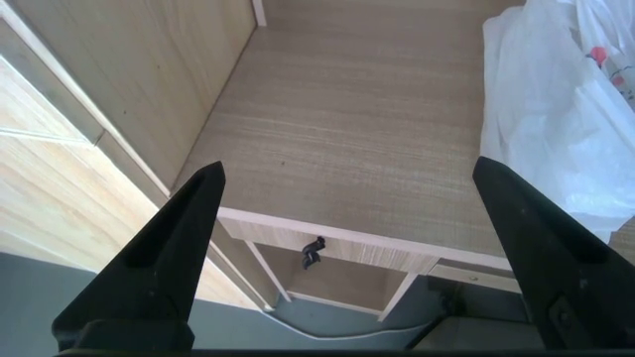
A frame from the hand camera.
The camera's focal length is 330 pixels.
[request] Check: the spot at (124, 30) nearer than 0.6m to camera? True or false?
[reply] True
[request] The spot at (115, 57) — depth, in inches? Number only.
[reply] 10.6
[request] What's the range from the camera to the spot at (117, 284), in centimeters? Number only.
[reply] 7.5
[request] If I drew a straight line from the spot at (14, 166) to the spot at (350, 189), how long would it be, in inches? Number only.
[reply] 14.5
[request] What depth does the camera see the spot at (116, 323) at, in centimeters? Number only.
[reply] 6.7
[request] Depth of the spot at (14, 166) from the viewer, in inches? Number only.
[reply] 13.7
